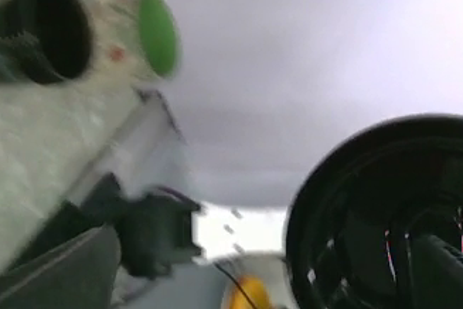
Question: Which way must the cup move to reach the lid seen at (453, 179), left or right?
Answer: right

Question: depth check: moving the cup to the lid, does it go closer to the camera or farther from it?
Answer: closer

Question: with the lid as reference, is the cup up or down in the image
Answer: up

